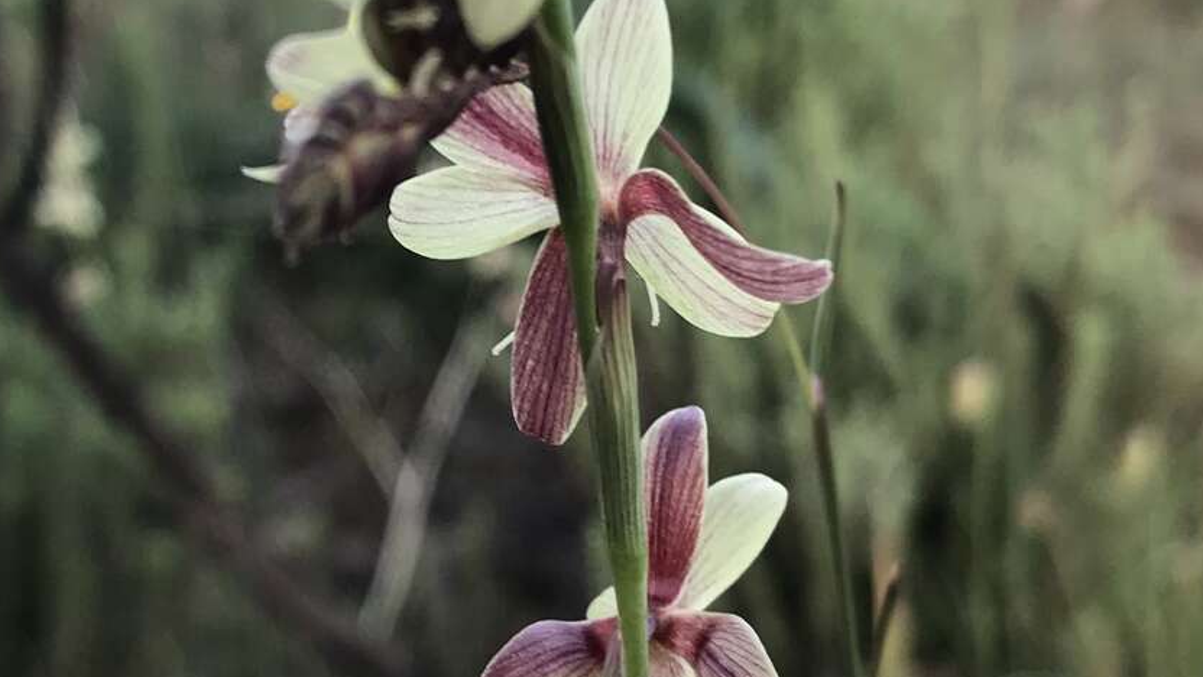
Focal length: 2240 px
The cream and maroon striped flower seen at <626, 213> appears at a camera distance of 14 centimetres.
